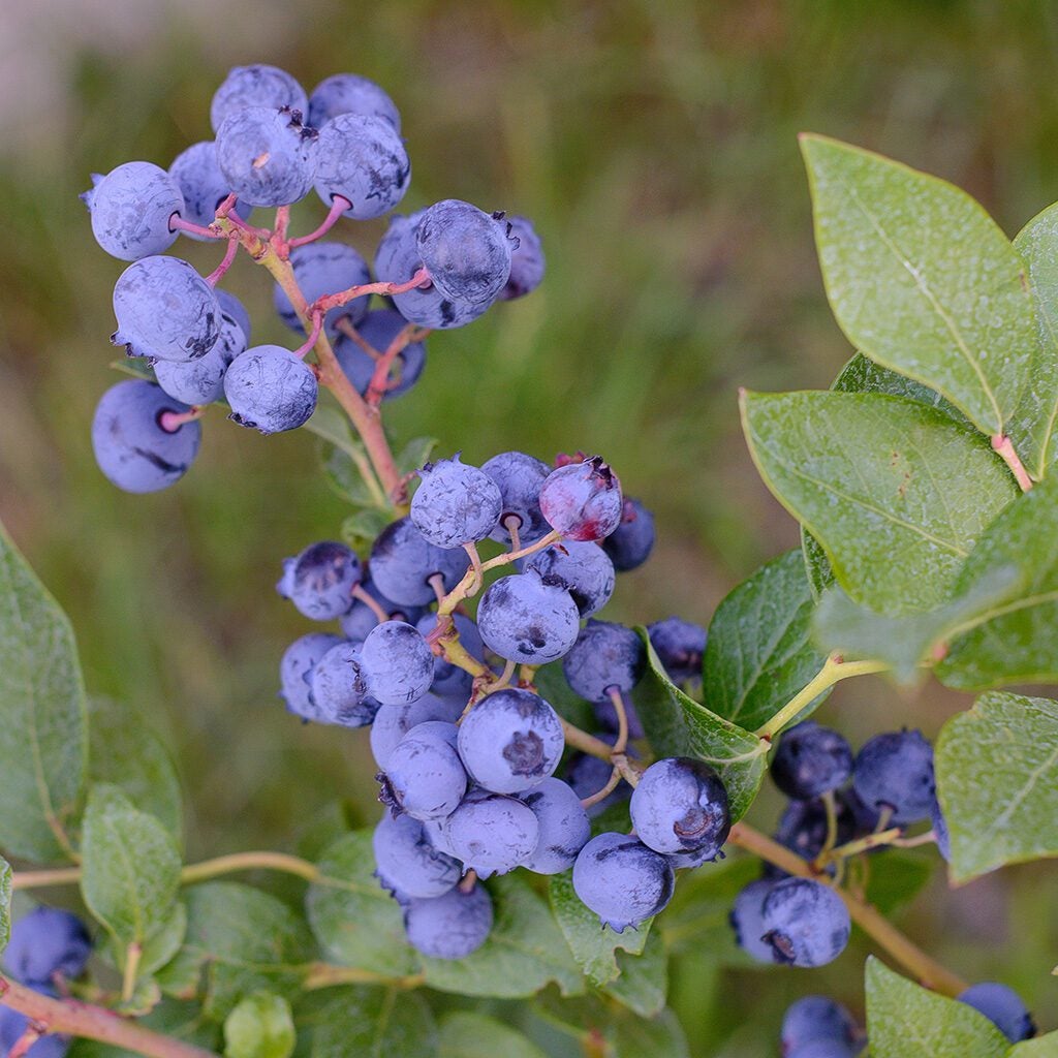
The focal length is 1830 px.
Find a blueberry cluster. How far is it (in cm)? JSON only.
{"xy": [218, 324], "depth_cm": 23.1}
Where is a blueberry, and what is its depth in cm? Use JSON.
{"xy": [142, 437], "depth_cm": 25.8}
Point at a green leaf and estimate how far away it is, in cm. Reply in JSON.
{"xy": [922, 279], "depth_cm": 21.3}
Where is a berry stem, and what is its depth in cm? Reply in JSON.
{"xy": [854, 912], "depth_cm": 27.4}
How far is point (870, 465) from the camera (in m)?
0.22
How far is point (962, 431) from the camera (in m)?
0.22
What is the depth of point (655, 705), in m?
0.26
